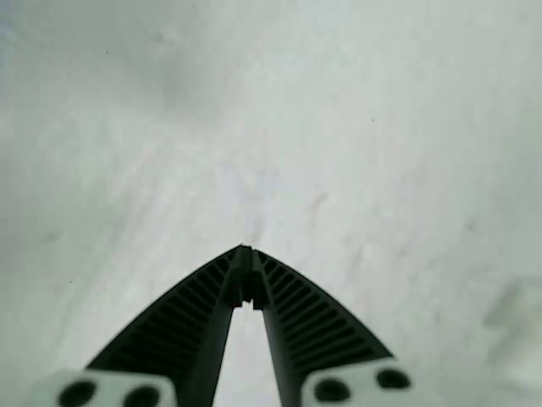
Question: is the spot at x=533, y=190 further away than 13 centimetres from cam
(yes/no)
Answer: yes

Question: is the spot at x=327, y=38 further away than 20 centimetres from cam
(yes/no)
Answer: no

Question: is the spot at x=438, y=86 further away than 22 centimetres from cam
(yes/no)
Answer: no

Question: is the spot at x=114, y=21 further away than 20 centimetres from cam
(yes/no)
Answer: no

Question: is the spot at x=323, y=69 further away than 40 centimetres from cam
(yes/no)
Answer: no

